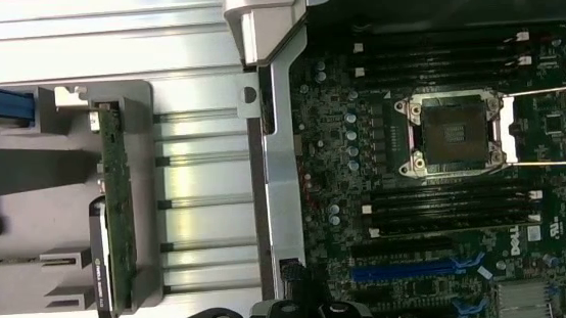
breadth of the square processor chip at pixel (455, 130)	2.2 inches.
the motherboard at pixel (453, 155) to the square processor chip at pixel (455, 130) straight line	0.9 inches.
